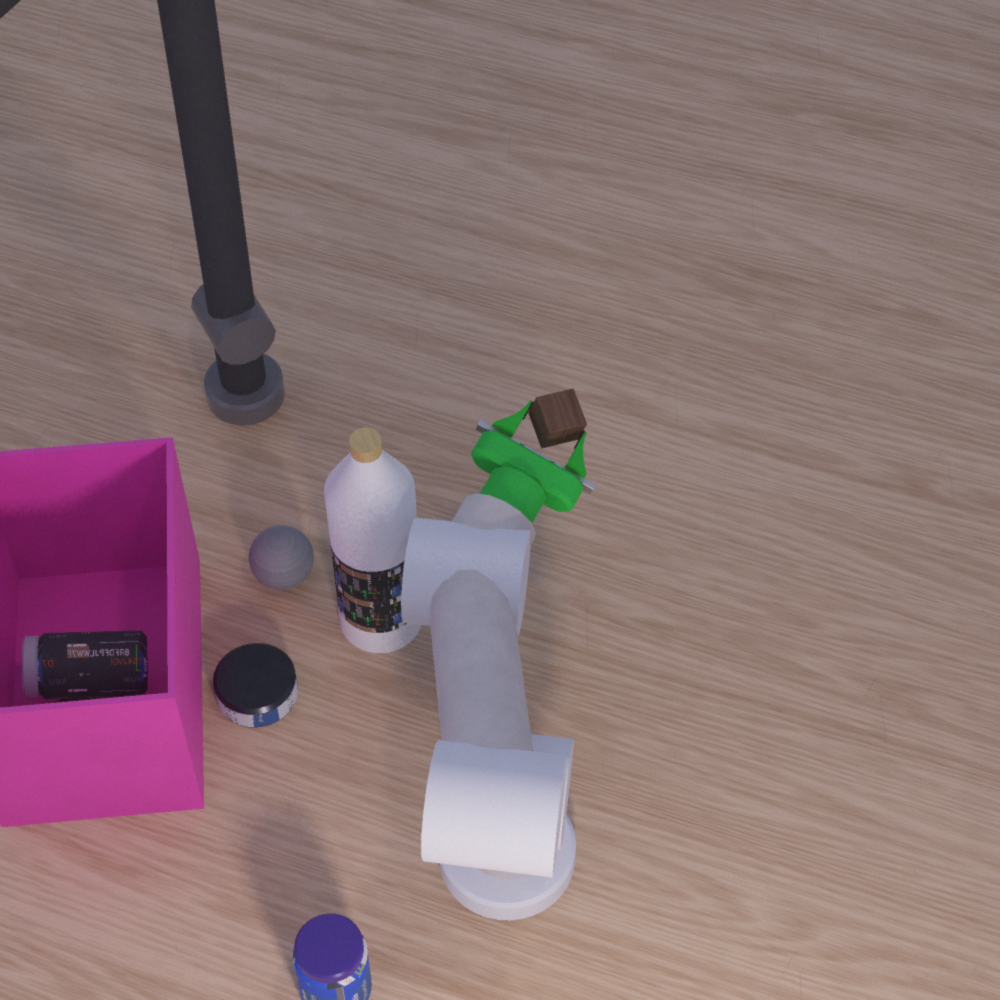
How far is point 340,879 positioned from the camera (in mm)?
1909

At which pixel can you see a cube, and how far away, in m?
(557,418), 1.925 m

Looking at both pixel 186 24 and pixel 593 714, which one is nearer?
pixel 186 24

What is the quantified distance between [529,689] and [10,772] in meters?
0.530

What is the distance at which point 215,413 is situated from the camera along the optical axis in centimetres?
223.4

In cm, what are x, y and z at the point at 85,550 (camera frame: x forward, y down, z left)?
(207.9, 5.4, 44.0)

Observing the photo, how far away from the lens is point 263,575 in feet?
6.769

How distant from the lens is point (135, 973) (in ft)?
6.077

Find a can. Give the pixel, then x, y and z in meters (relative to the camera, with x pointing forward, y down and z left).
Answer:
(255, 685), at (1.995, 0.189, 0.249)

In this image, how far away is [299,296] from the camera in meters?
2.350

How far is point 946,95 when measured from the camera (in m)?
2.555

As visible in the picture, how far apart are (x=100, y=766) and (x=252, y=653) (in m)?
0.221

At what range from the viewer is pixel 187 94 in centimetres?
185.2

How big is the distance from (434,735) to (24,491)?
48.5 cm

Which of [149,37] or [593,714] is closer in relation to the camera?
[593,714]

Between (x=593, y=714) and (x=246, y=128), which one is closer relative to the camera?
(x=593, y=714)

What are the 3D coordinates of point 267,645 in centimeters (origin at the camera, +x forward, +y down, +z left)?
(202.3, 15.0, 24.0)

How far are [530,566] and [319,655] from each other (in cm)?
25.0

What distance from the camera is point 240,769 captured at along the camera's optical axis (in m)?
1.979
